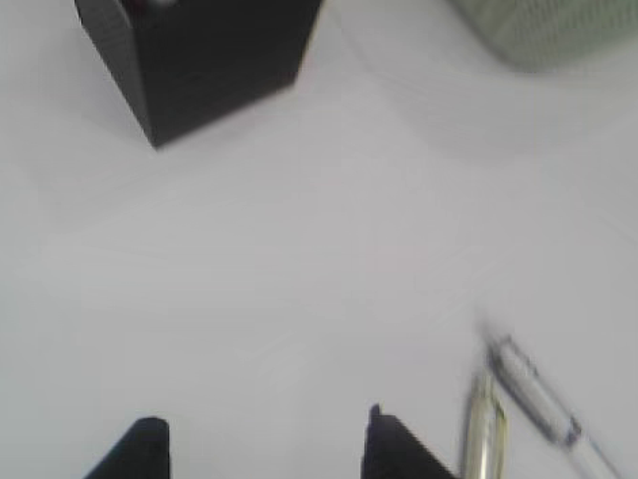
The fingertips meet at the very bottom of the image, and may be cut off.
Along the gripper's pointing direction, how far is the fingertip plane from the grey pen at x=515, y=371? No need to be exact.
Answer:
0.15 metres.
Is the grey pen at x=515, y=371 right of the gripper or left of it?
Answer:
Right.
